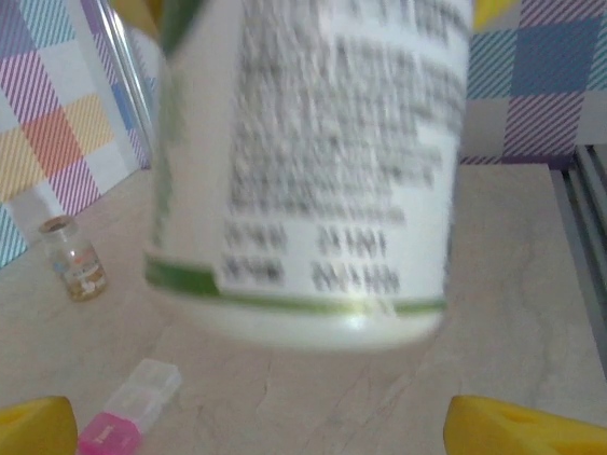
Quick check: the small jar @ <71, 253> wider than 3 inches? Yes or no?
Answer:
no
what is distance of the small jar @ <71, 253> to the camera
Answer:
approx. 18.7 inches
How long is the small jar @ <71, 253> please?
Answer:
approx. 4.0 inches
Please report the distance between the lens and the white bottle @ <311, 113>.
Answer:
approx. 2.3 inches
